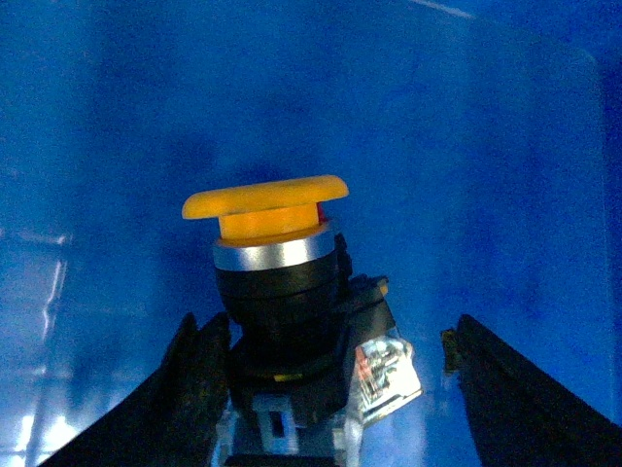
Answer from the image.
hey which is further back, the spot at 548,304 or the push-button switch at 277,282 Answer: Measured from the camera, the farther of the spot at 548,304 and the push-button switch at 277,282 is the spot at 548,304.
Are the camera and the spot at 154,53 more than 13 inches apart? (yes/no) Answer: No.
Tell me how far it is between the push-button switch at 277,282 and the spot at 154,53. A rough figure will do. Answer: The push-button switch at 277,282 and the spot at 154,53 sit about 5 inches from each other.
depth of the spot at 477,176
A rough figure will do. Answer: From the lens, the spot at 477,176 is about 8 inches away.
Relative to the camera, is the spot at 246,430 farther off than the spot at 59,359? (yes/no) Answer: No.
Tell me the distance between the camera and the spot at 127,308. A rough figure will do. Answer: From the lens, the spot at 127,308 is about 6 inches away.
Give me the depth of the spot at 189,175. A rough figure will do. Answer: The depth at the spot at 189,175 is 6 inches.
